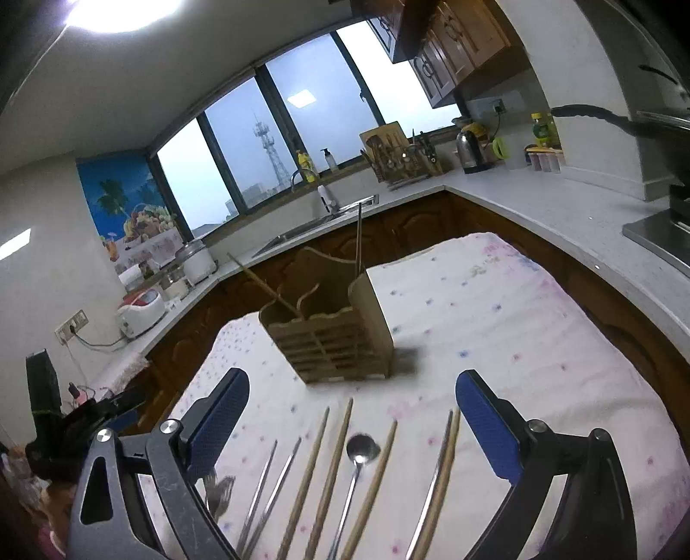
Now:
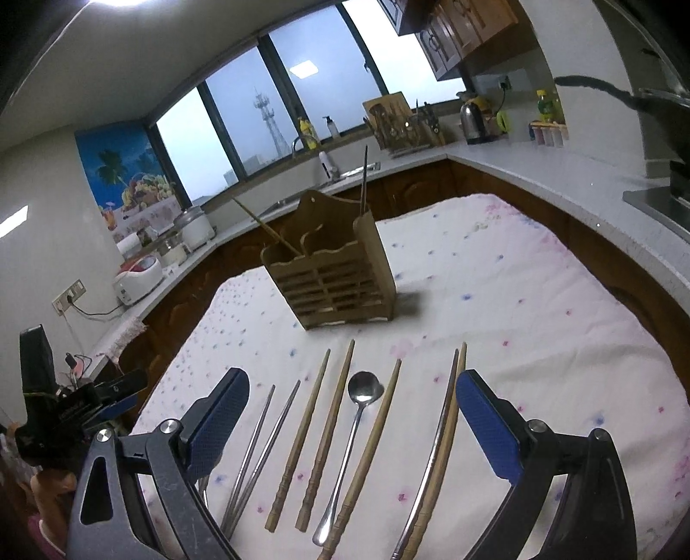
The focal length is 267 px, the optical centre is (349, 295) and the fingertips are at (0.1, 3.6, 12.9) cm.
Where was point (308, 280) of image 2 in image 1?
[306, 341]
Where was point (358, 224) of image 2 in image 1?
[353, 289]
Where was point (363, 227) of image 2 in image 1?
[358, 290]
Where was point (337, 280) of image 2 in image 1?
[334, 342]
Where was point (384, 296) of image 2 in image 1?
[381, 356]
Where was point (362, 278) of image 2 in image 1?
[358, 341]
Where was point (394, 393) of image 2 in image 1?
[390, 452]
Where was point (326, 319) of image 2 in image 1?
[325, 375]
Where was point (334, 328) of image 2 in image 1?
[333, 385]
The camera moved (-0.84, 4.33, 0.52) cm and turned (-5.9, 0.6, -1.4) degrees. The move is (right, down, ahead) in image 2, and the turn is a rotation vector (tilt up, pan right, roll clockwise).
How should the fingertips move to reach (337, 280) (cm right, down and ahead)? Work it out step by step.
In image 1: (334, 342)
Lens distortion: small
With the camera's turn undone = (334, 342) rotated by (5.9, -0.6, 1.4) degrees = (331, 314)
Shift in y = 314 − 280 = 34 px
Pixels from centre = 314 − 295 = 19 px
Depth = (focal length × move down − pixels from centre × move ahead) ÷ shift = (267 × 4.33 − 19 × 0.52) ÷ 34 = (1156.11 − 9.88) ÷ 34 = 1146.23 ÷ 34 = 33.7 cm
Right of the camera = (x − centre x) × depth ÷ focal length = (337 − 349) × 33.7 ÷ 267 = -1.5 cm
Down from the camera = (y − centre y) × depth ÷ focal length = (280 − 295) × 33.7 ÷ 267 = -1.9 cm
Offset = (right, down, depth) − fingertips = (-1.5, -1.9, 33.7) − (0.1, 3.6, 12.9) = (-1.6, -5.5, 20.8) cm
If I closed now, would that point be between the fingertips? no
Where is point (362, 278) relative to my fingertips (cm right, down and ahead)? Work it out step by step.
In image 1: (358, 341)
Lens distortion: small
With the camera's turn undone = (358, 341) rotated by (5.9, -0.6, 1.4) degrees = (354, 313)
Shift in y = 313 − 278 = 35 px
Pixels from centre = 313 − 295 = 18 px
Depth = (focal length × move down − pixels from centre × move ahead) ÷ shift = (267 × 4.33 − 18 × 0.52) ÷ 35 = (1156.11 − 9.36) ÷ 35 = 1146.75 ÷ 35 = 32.8 cm
Right of the camera = (x − centre x) × depth ÷ focal length = (362 − 349) × 32.8 ÷ 267 = 1.6 cm
Down from the camera = (y − centre y) × depth ÷ focal length = (278 − 295) × 32.8 ÷ 267 = -2.1 cm
Offset = (right, down, depth) − fingertips = (1.6, -2.1, 32.8) − (0.1, 3.6, 12.9) = (1.5, -5.7, 19.9) cm
If I closed now, would that point be between the fingertips? no
